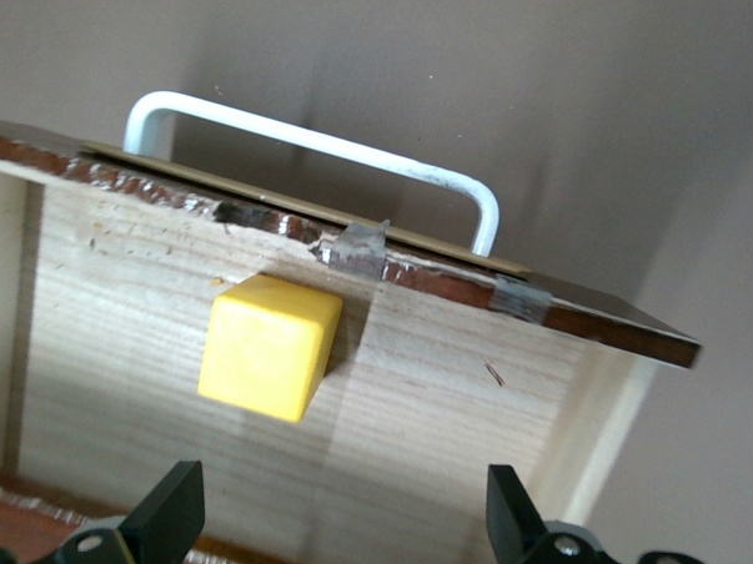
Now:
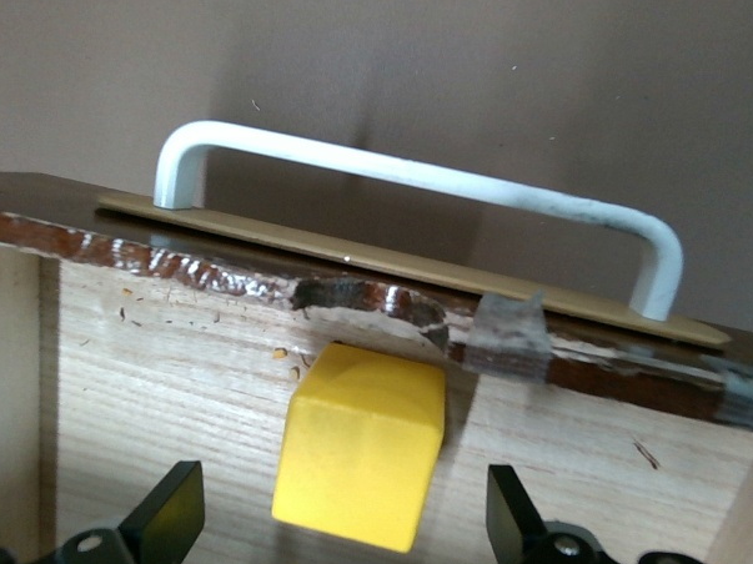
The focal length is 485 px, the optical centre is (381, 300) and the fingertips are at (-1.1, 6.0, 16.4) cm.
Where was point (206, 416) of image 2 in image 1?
[155, 332]
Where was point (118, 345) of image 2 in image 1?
[86, 269]
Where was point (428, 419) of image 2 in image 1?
[315, 318]
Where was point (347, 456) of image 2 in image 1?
[254, 343]
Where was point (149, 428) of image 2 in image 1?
[107, 341]
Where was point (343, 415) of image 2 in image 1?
[253, 311]
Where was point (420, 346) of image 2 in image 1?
[317, 270]
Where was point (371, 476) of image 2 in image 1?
[271, 360]
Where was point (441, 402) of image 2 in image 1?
[333, 316]
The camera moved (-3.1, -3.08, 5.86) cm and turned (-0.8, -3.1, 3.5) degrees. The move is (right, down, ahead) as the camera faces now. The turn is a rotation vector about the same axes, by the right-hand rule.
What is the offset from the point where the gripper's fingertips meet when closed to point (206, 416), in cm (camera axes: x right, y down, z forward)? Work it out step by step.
Same point in image 1: (155, 332)
Lens distortion: small
Corrected for the turn = (155, 332) rotated by (0.8, 3.1, -3.5) degrees = (188, 337)
Disparity in y = 337 - 416 = -79 px
Pixels from centre = 337 - 300 = 37 px
Depth = (focal length * move down - pixels from centre * move ahead) / disparity = (485 * (-3.08) - 37 * 5.86) / (-79) = (-1493.8 - 216.82) / (-79) = -1710.62 / (-79) = 21.7 cm
Right of the camera = (x - centre x) * depth / focal length = (206 - 381) * 21.7 / 485 = -7.8 cm
Down from the camera = (y - centre y) * depth / focal length = (416 - 300) * 21.7 / 485 = 5.2 cm
Offset = (right, down, depth) - fingertips = (-7.8, 5.2, 21.7) - (-1.1, 6.0, 16.4) = (-6.7, -0.8, 5.3) cm
Is that point where the fingertips would close? no
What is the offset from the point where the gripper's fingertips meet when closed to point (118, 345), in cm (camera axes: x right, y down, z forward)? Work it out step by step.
Same point in image 1: (86, 269)
Lens distortion: small
Corrected for the turn = (86, 269) rotated by (0.8, 3.1, -3.5) degrees = (119, 280)
Disparity in y = 280 - 345 = -65 px
Pixels from centre = 280 - 300 = -20 px
Depth = (focal length * move down - pixels from centre * move ahead) / disparity = (485 * (-3.08) - (-20) * 5.86) / (-65) = (-1493.8 - (-117.2)) / (-65) = -1376.6 / (-65) = 21.2 cm
Right of the camera ≈ -11.7 cm
Down from the camera ≈ 2.0 cm
Offset = (right, down, depth) - fingertips = (-11.7, 2.0, 21.2) - (-1.1, 6.0, 16.4) = (-10.6, -4.0, 4.8) cm
Is that point where the fingertips would close? no
